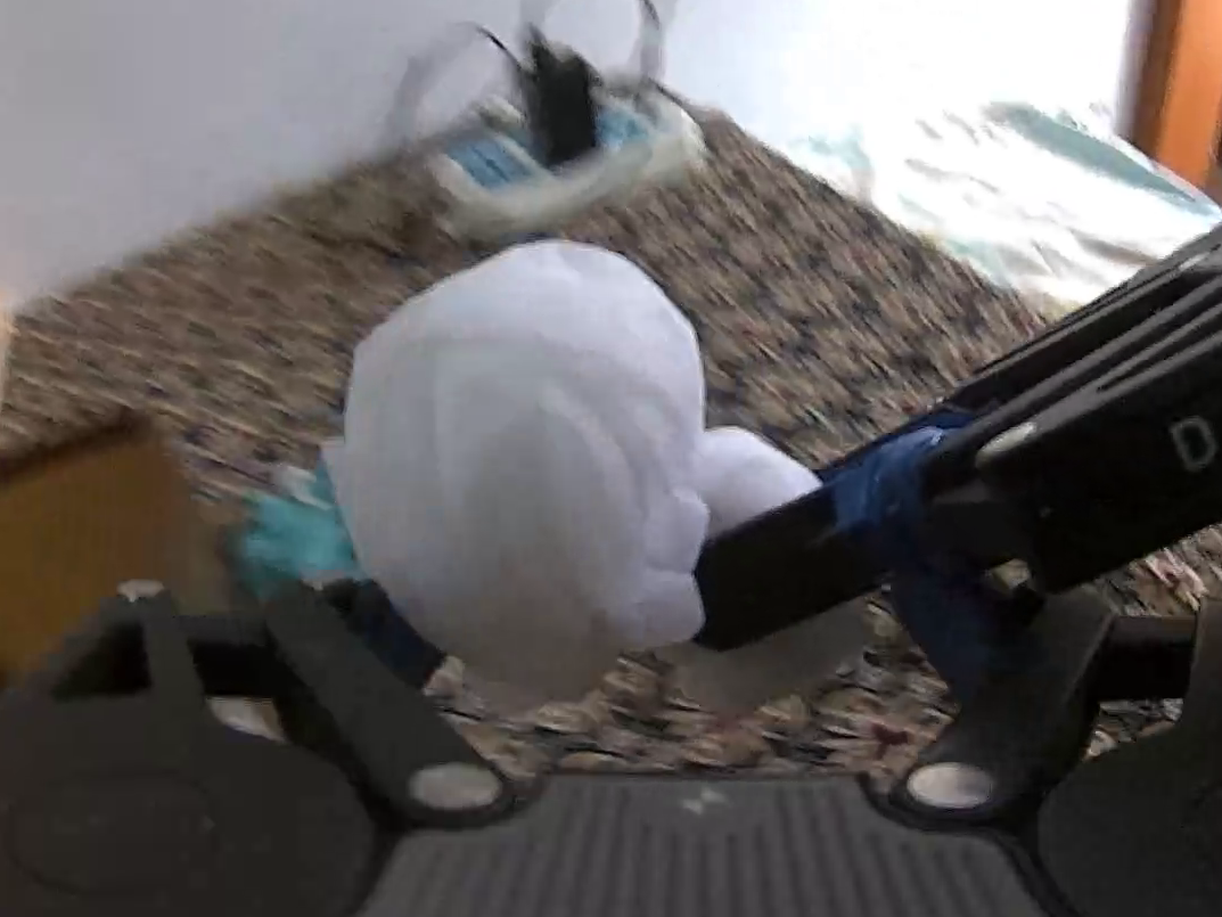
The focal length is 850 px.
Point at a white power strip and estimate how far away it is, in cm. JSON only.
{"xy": [500, 195], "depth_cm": 50.4}
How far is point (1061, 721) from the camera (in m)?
0.068
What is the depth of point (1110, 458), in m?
0.089
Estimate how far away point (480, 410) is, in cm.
11.1
